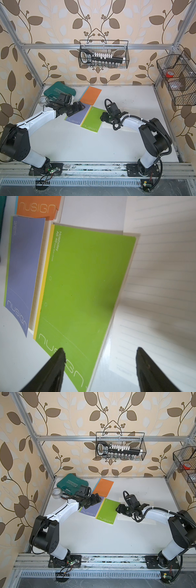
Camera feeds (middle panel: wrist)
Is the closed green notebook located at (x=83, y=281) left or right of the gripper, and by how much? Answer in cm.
2.0 cm left
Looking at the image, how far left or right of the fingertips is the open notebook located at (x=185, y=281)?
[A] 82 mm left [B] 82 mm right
B
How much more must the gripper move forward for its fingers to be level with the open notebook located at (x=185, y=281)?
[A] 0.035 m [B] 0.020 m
A
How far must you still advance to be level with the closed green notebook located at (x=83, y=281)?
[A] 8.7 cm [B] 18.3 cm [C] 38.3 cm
A
